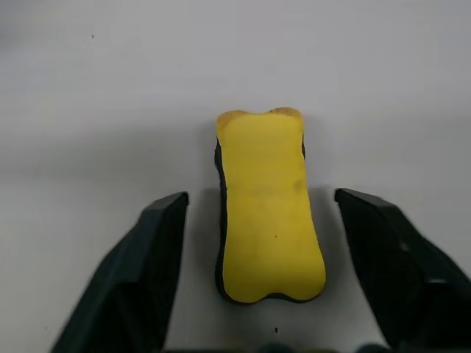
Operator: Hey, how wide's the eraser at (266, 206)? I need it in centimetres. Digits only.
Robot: 3.1
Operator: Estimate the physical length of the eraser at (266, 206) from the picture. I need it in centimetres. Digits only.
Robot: 6.7
